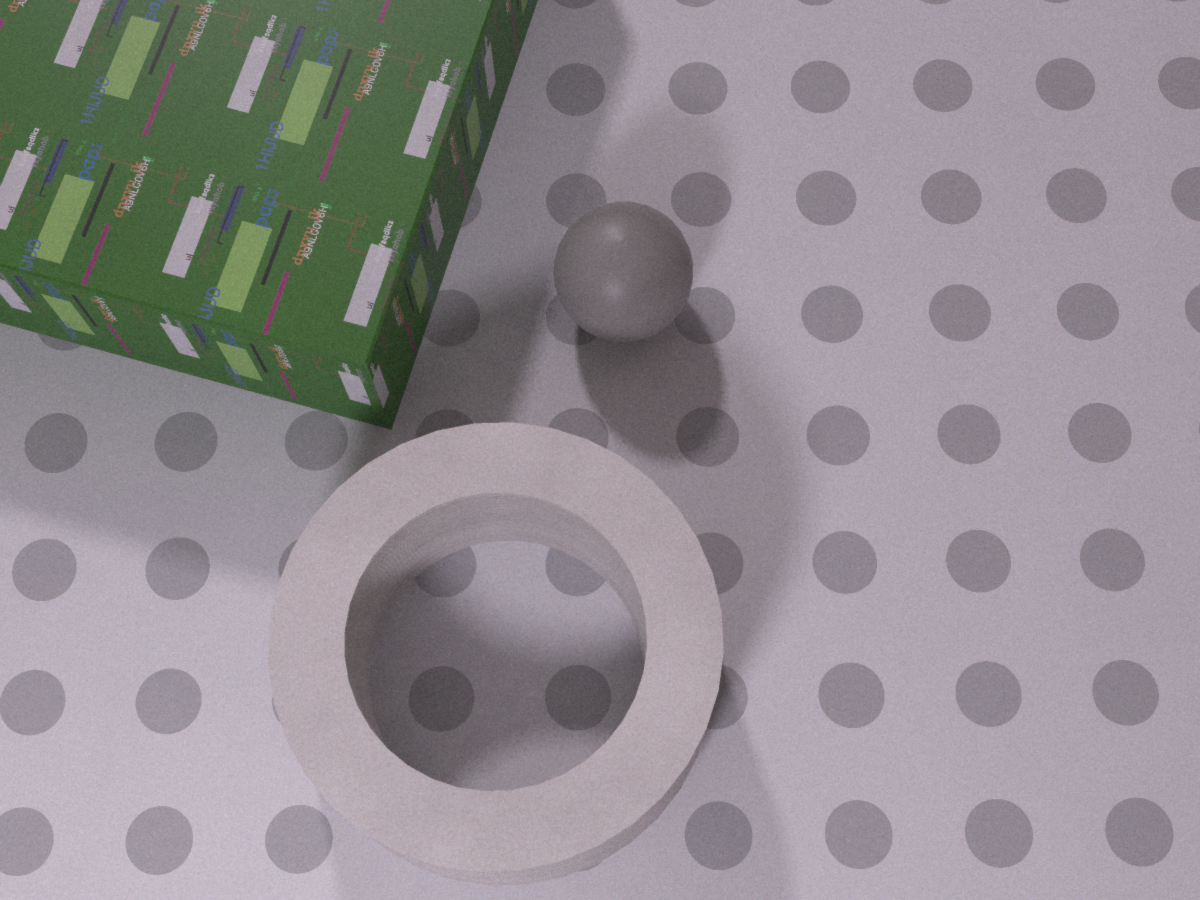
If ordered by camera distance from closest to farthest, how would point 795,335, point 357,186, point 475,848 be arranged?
point 475,848 < point 357,186 < point 795,335

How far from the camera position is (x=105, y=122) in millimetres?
483

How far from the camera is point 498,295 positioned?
525 mm

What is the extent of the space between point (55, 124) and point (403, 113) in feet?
0.31

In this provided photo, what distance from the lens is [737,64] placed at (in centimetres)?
54.8

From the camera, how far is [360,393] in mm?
486

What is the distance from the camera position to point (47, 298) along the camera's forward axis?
486 millimetres

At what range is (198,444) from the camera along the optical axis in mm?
511

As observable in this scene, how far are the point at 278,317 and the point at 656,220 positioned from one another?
10.8cm

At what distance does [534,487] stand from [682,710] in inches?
2.70

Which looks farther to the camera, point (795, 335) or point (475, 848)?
point (795, 335)

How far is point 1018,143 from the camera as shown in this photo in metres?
0.54

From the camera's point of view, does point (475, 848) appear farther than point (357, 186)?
No

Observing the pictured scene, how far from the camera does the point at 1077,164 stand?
0.54m

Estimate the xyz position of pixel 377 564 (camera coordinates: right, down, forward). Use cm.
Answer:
(-5.8, 3.0, 45.9)

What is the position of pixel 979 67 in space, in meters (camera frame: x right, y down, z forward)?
(0.117, -0.118, 0.547)

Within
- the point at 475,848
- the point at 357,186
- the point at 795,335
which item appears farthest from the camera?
the point at 795,335

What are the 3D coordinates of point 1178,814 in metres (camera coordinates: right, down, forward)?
(0.156, 0.098, 0.477)

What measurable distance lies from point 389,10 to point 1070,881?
300mm

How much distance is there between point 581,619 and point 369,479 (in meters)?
0.08

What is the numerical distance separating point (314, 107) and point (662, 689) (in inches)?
7.26

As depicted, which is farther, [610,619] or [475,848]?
[610,619]

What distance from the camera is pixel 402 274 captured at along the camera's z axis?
47.3 cm
